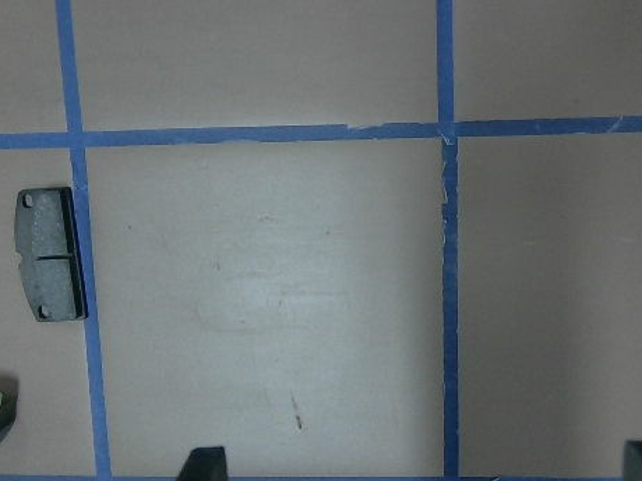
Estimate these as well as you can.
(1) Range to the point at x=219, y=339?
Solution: 442 mm
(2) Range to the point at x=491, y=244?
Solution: 409 mm
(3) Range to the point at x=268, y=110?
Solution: 412 mm
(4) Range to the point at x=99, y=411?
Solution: 461 mm
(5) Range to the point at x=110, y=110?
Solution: 425 mm
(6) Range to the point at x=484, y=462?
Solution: 434 mm
